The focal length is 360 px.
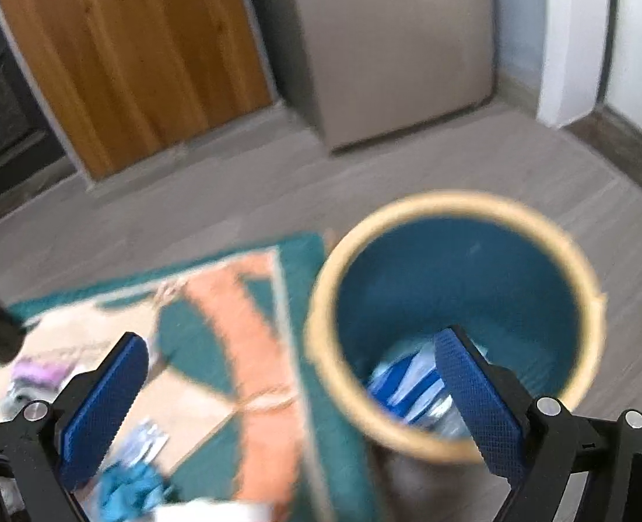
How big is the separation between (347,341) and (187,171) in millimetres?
802

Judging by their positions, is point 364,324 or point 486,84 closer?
point 364,324

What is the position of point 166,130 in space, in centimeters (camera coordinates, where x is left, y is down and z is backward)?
(42.3, -35.5, -87.6)

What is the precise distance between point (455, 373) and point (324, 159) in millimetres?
833

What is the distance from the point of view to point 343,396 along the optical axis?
24.7 cm

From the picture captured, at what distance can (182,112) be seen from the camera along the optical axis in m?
0.858

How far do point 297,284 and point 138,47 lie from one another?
75.9 cm

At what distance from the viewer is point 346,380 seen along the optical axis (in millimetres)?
256

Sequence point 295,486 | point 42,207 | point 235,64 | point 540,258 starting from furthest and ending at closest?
1. point 42,207
2. point 235,64
3. point 540,258
4. point 295,486

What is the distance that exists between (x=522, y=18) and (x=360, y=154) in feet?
2.078

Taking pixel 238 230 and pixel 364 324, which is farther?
pixel 238 230

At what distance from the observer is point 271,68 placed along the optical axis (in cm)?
95.1

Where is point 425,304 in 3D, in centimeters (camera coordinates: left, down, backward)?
(-13.9, 5.8, -46.3)

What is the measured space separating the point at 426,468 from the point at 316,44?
779mm

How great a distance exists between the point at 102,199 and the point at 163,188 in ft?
0.701

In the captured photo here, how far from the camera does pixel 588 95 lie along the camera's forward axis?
81.2cm

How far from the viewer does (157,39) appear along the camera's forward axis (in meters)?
0.690

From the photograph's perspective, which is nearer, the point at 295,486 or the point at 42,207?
the point at 295,486

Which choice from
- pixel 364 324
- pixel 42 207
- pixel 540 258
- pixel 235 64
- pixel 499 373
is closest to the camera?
pixel 499 373

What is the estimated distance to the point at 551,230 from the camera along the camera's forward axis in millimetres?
304

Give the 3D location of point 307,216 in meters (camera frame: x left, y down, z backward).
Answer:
(0.028, -0.094, -0.760)

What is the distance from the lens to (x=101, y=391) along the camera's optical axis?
76mm

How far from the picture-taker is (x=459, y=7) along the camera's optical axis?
68.0cm
